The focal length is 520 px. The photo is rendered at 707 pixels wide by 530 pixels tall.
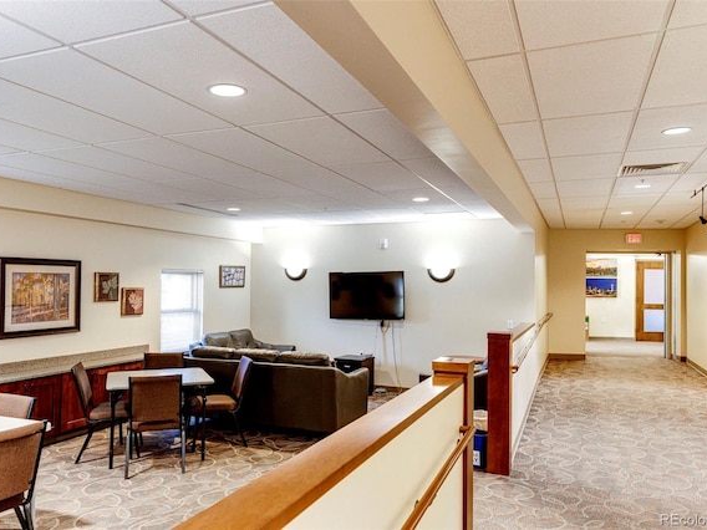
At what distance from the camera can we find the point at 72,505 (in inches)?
152

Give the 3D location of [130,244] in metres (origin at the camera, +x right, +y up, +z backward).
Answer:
(-2.93, 0.27, -6.72)

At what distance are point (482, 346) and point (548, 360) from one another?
11.5 feet

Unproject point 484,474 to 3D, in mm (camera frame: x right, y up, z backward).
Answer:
(1116, -1785, -4428)

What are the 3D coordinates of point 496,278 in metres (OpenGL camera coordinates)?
(2.16, -0.20, -7.91)

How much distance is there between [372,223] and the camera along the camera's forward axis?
8548 millimetres

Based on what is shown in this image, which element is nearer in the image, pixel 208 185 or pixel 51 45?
pixel 51 45

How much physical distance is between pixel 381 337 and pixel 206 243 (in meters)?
3.20

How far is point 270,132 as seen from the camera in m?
3.48

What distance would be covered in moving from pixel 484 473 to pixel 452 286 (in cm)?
397

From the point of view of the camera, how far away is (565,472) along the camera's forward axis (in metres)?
4.47

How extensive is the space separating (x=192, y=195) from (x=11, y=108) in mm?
2991

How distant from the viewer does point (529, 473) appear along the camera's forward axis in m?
4.44

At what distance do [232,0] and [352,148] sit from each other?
2.13 meters

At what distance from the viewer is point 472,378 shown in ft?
10.4

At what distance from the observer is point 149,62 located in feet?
7.78

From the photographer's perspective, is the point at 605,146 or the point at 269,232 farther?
the point at 269,232

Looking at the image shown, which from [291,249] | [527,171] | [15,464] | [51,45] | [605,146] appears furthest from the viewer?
[291,249]

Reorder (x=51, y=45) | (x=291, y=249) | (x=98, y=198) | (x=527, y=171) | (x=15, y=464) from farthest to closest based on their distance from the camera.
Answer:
(x=291, y=249) > (x=98, y=198) > (x=527, y=171) > (x=15, y=464) > (x=51, y=45)

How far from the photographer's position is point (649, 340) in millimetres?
14819

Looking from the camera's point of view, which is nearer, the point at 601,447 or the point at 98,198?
the point at 601,447

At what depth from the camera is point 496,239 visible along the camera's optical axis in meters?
7.92

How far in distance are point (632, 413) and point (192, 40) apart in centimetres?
656
